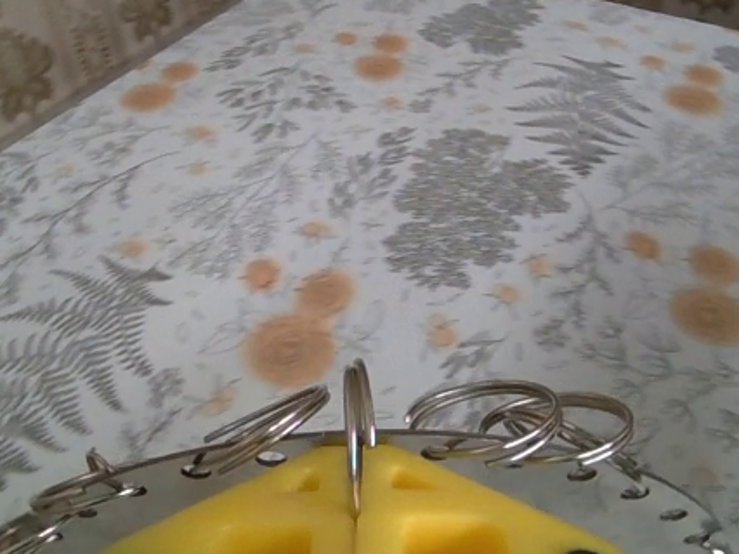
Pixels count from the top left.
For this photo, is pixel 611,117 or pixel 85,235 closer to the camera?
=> pixel 85,235
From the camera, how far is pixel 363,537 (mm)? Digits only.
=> 69
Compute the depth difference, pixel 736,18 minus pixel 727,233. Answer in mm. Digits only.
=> 217
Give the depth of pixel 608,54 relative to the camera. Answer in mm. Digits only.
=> 549
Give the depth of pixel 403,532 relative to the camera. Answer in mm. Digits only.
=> 72
